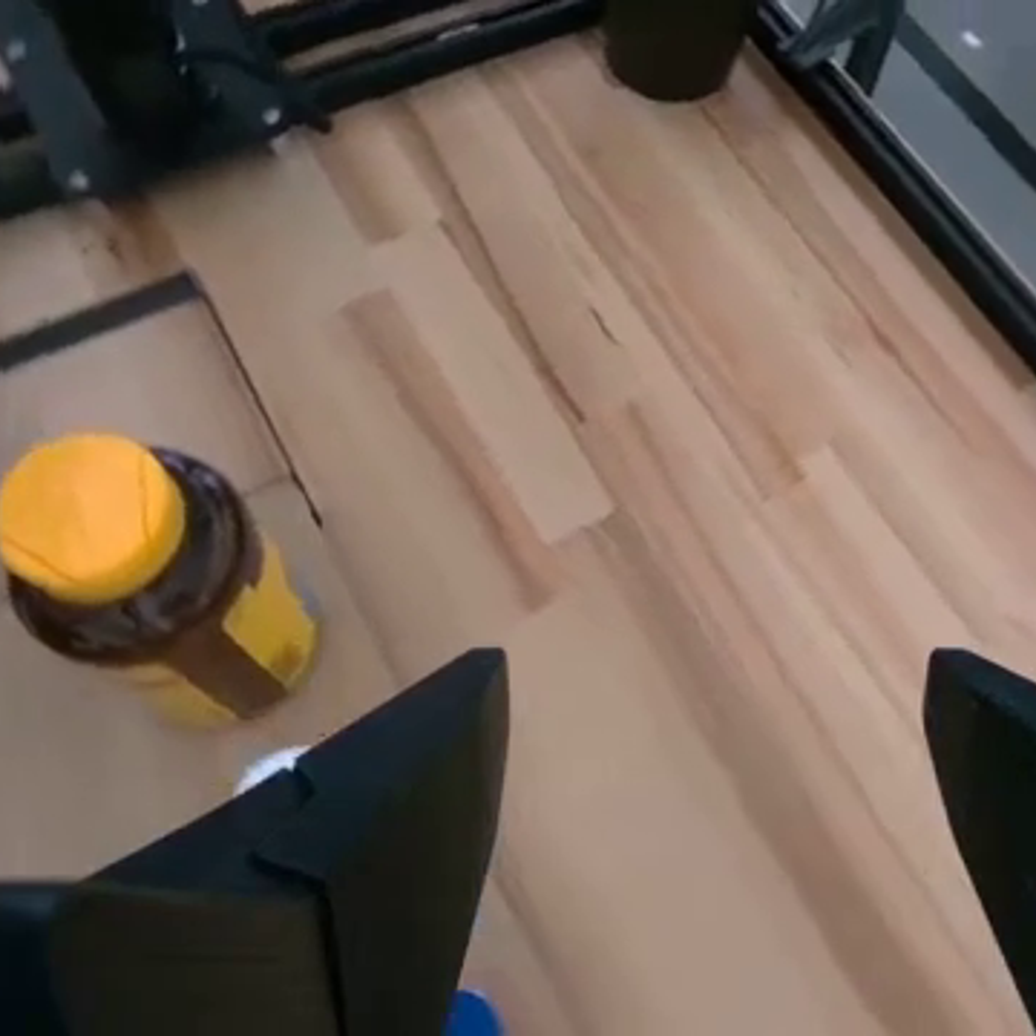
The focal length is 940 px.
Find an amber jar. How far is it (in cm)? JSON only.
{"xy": [153, 576], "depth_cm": 27.3}
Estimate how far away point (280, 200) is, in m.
0.534
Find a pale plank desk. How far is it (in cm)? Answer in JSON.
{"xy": [677, 490], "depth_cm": 48.5}
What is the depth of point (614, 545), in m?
0.469
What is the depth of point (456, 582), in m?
0.453
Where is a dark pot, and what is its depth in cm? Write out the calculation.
Location: (677, 41)
Edge pixels: (605, 51), (738, 51)
Apparent span = 738 - 605 = 133 px
Real span ~ 8.2 cm
Depth = focal length * real span / apparent span = 940 * 8.2 / 133 = 58.0 cm
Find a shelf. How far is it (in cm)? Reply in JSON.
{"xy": [4, 361], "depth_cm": 27.7}
